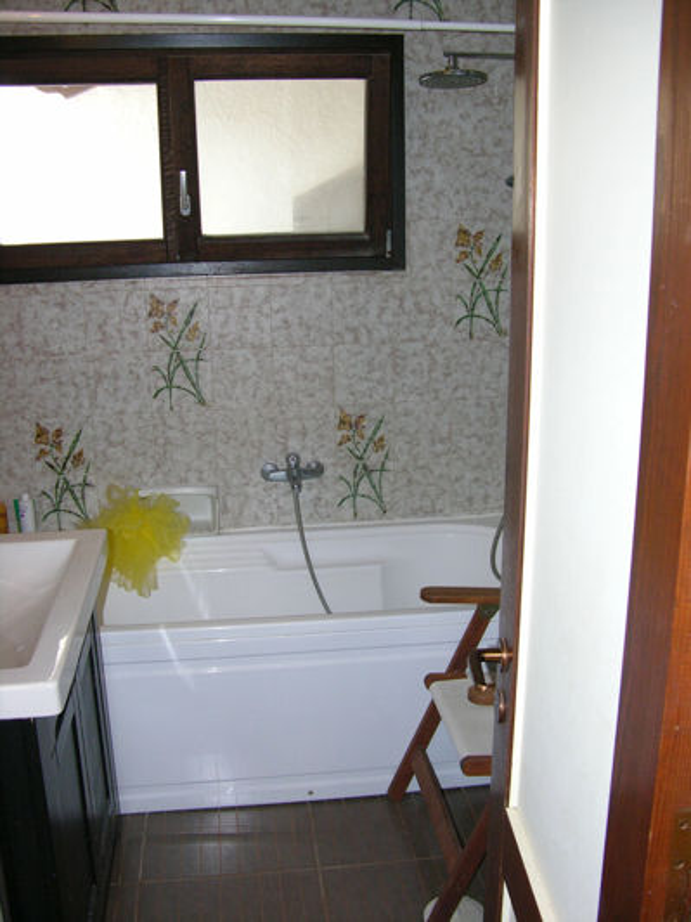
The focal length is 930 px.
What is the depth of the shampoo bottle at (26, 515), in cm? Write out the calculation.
Edge pixels: (24, 493), (28, 533)
Actual size ≈ 12.8 cm
Apparent size = √((28 − 24)² + (533 − 493)²) = 40 px
Distance from the camera = focal length × actual size ÷ apparent size = 930 × 12.8 ÷ 40 = 297.6 cm
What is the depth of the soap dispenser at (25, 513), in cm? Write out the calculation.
Edge pixels: (25, 493), (28, 533)
Actual size ≈ 12.7 cm
Apparent size = √((28 − 25)² + (533 − 493)²) = 40 px
Distance from the camera = focal length × actual size ÷ apparent size = 930 × 12.7 ÷ 40 = 295.3 cm
